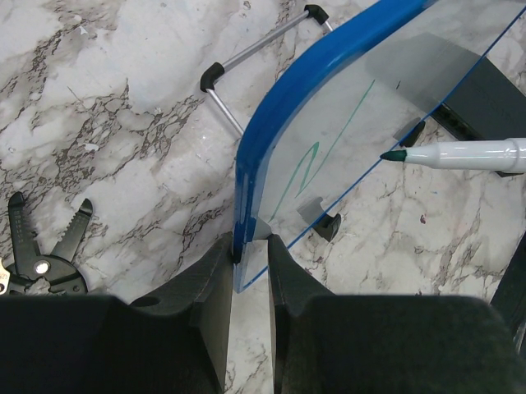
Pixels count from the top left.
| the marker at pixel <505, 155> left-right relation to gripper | right |
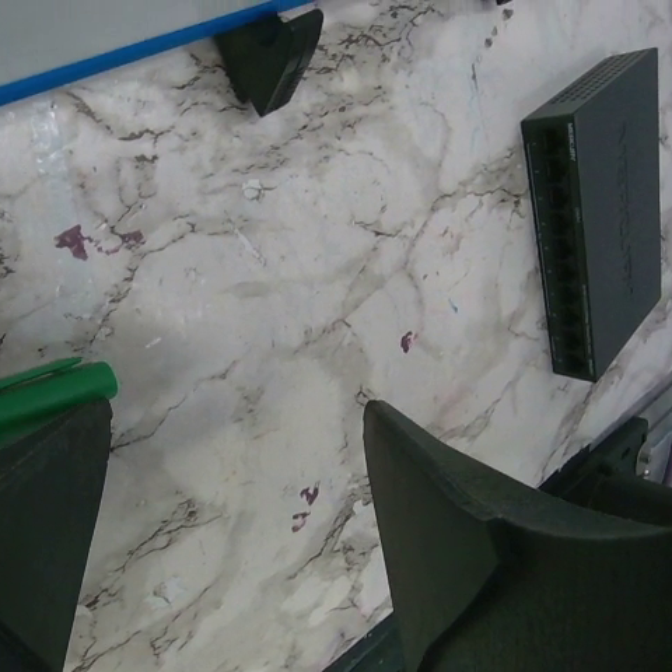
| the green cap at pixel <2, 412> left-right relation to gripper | left |
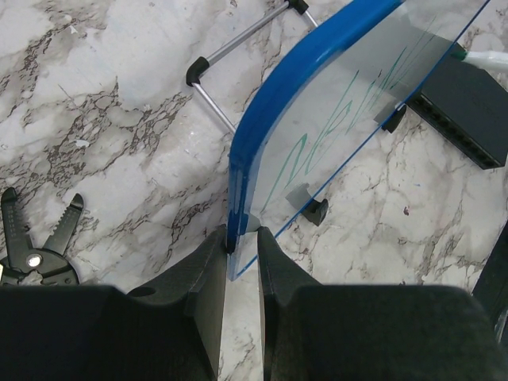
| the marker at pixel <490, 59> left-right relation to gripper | right |
